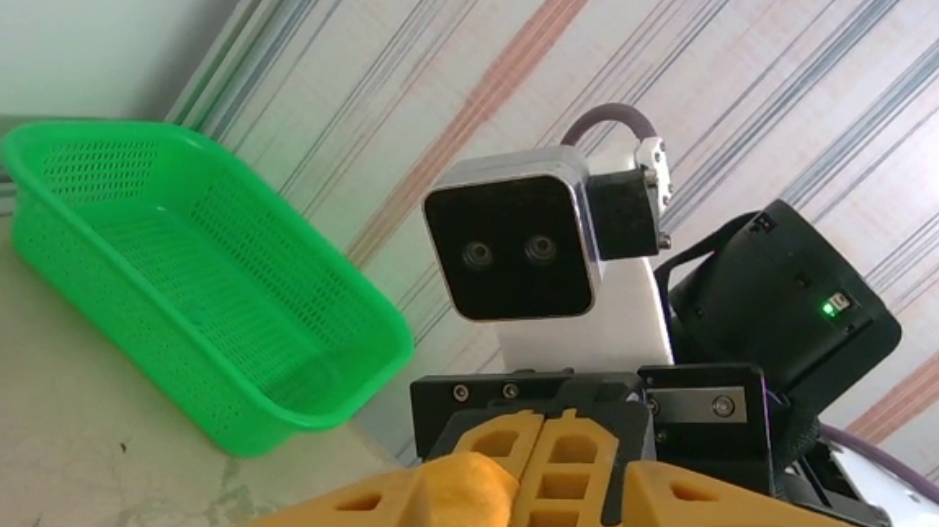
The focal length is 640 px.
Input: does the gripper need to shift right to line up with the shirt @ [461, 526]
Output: no
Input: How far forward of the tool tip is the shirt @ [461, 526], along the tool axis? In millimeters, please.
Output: 8
